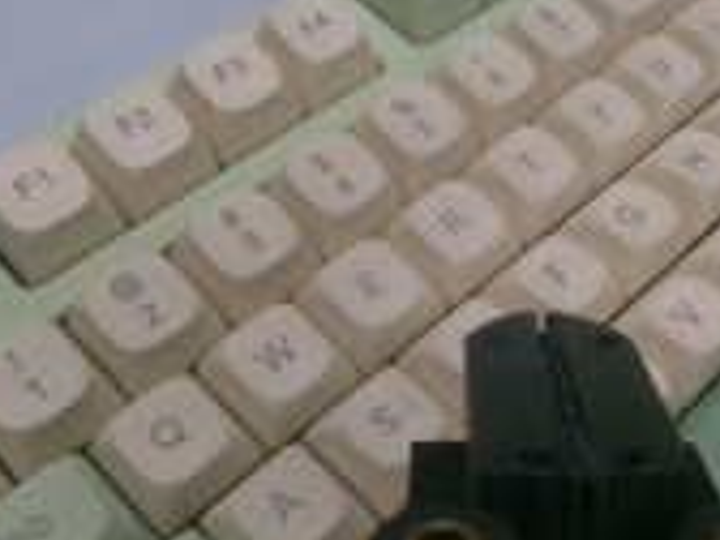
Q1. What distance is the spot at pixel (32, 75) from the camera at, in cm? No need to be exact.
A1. 22 cm

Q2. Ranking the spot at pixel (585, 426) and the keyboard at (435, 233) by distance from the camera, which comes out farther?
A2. The keyboard at (435, 233)

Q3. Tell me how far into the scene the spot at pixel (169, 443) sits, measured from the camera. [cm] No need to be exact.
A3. 13 cm

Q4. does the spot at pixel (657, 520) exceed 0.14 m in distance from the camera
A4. No

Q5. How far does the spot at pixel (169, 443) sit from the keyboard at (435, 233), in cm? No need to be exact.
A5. 5 cm

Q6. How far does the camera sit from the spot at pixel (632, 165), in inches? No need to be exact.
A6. 7 in

